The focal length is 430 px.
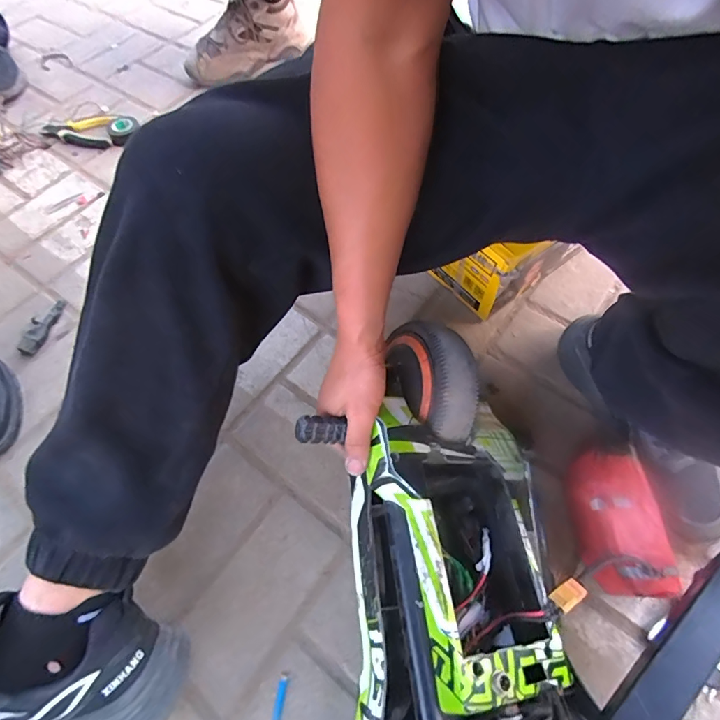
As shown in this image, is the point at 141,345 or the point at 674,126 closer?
the point at 674,126

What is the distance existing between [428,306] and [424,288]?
0.089 ft

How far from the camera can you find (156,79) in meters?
0.924

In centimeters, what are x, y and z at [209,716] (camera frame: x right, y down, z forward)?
(-13.9, 33.1, 40.1)

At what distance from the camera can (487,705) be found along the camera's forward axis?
0.944 ft

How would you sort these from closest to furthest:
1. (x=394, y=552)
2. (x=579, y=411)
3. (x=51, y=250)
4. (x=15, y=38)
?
(x=394, y=552), (x=579, y=411), (x=51, y=250), (x=15, y=38)

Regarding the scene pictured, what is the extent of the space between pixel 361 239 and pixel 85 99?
87.2cm

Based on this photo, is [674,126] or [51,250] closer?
[674,126]

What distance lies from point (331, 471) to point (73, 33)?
3.907 feet

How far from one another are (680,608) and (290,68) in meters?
0.513

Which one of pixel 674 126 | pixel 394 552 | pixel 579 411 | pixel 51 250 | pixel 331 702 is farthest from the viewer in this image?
pixel 51 250

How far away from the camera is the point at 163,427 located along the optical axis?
0.348m

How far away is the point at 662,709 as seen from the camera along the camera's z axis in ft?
0.936

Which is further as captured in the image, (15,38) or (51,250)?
(15,38)

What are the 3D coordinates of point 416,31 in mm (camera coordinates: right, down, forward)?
(36, -209, 275)

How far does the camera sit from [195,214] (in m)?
0.325

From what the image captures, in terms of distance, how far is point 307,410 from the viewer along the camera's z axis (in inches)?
21.79

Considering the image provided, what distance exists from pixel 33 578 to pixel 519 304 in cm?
61.3

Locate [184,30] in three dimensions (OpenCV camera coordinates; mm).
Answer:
(-409, -770, 1011)

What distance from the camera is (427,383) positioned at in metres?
0.412

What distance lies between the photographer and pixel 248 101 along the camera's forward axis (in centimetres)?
34.3

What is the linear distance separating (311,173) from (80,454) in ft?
0.942

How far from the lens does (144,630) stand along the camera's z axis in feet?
1.212
